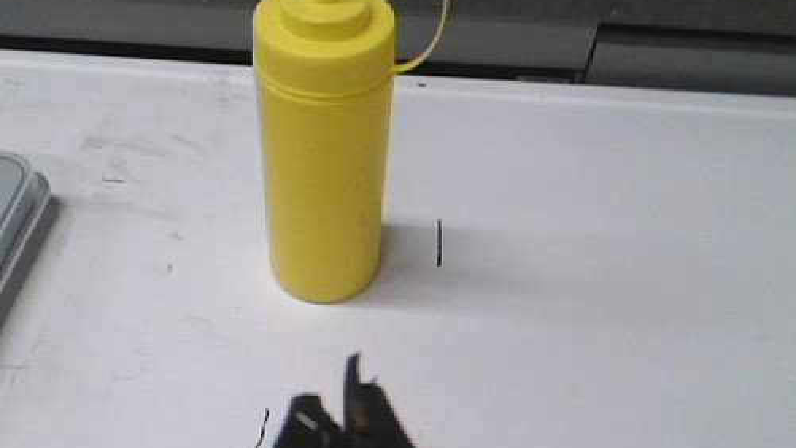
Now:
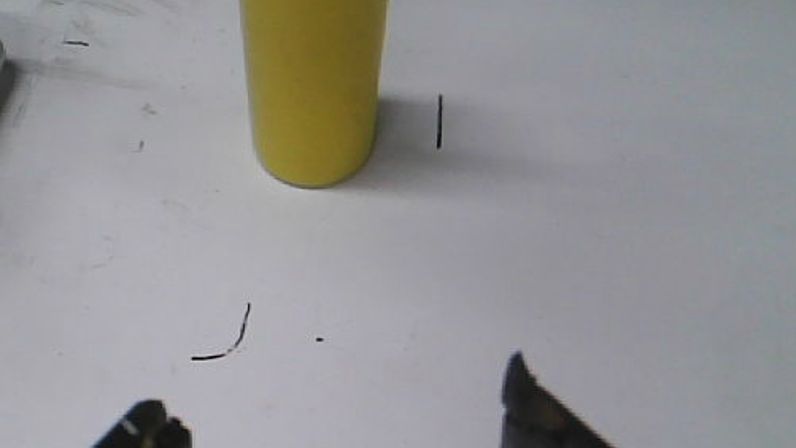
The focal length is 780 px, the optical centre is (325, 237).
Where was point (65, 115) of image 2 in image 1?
[102, 243]
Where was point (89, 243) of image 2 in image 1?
[121, 358]
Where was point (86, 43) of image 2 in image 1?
[122, 180]
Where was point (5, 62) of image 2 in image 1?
[50, 198]
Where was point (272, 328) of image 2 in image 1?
hidden
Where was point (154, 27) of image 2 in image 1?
[182, 165]
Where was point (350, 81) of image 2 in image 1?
[356, 208]
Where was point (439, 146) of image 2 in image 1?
[439, 265]
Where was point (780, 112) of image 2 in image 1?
[749, 231]
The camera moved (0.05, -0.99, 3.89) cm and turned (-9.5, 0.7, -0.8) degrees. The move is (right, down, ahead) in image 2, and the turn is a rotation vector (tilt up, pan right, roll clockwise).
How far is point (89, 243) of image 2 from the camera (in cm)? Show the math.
Same point in image 1: (121, 358)
Lens distortion: small
Without the rotation = (121, 358) rotated by (9.5, -0.7, 0.8) degrees = (112, 225)
Shift in x = 112 - 89 = 23 px
Pixels from centre = 112 - 325 = -213 px
Depth = (focal length * move right - pixels from centre * move ahead) / shift = (780 * 0.05 - (-213) * 3.89) / 23 = (39 - (-828.57)) / 23 = 867.57 / 23 = 37.7 cm
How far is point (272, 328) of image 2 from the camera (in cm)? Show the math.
Same point in image 1: hidden, so can't triangulate
Depth ≈ 35.1 cm
